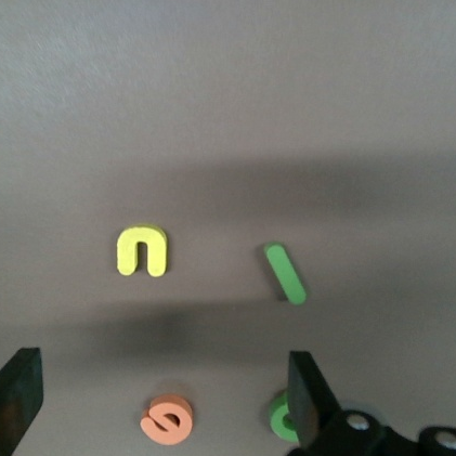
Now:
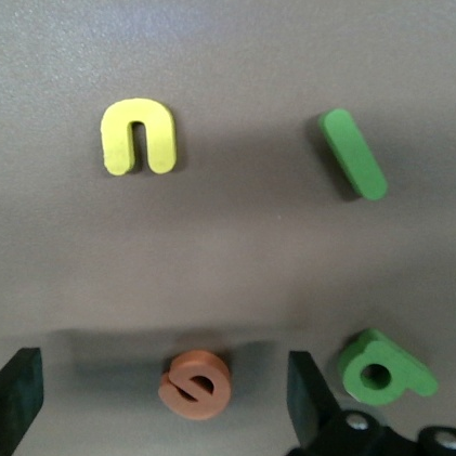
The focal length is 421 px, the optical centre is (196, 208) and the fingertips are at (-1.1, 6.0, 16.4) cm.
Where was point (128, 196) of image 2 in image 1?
[131, 288]
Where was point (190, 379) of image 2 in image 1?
[164, 415]
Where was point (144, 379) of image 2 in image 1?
[130, 412]
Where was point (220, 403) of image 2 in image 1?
[184, 434]
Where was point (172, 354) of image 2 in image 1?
[152, 396]
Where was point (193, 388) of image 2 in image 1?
[165, 421]
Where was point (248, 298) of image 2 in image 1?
[208, 361]
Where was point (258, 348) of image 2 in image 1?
[212, 396]
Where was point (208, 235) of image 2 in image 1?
[183, 316]
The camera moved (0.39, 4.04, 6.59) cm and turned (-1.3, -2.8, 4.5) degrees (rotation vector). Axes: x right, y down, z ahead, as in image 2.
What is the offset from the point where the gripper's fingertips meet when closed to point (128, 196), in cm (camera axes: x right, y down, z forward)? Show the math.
Match in image 1: (131, 288)
Lens distortion: small
Corrected for the turn = (131, 288) rotated by (1.3, 2.8, -4.5) degrees = (158, 282)
Disparity in y = 282 - 196 = 86 px
Pixels from centre = 282 - 208 = 74 px
Depth = (focal length * move down - pixels from centre * move ahead) / disparity = (421 * 4.04 - 74 * 6.59) / 86 = (1700.84 - 487.66) / 86 = 1213.18 / 86 = 14.1 cm
Right of the camera = (x - centre x) * depth / focal length = (128 - 196) * 14.1 / 421 = -2.3 cm
Down from the camera = (y - centre y) * depth / focal length = (196 - 208) * 14.1 / 421 = -0.4 cm
Offset = (right, down, depth) - fingertips = (-2.3, -0.4, 14.1) - (-1.1, 6.0, 16.4) = (-1.2, -6.4, -2.3) cm
Between the fingers? no
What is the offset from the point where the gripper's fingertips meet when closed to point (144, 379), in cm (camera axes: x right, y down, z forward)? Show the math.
Match in image 1: (130, 412)
Lens distortion: small
Corrected for the turn = (130, 412) rotated by (1.3, 2.8, -4.5) degrees = (167, 403)
Disparity in y = 403 - 379 = 24 px
Pixels from centre = 403 - 208 = 195 px
Depth = (focal length * move down - pixels from centre * move ahead) / disparity = (421 * 4.04 - 195 * 6.59) / 24 = (1700.84 - 1285.05) / 24 = 415.79 / 24 = 17.3 cm
Right of the camera = (x - centre x) * depth / focal length = (144 - 196) * 17.3 / 421 = -2.1 cm
Down from the camera = (y - centre y) * depth / focal length = (379 - 208) * 17.3 / 421 = 7.0 cm
Offset = (right, down, depth) - fingertips = (-2.1, 7.0, 17.3) - (-1.1, 6.0, 16.4) = (-1.0, 1.0, 0.9) cm
Between the fingers? maybe
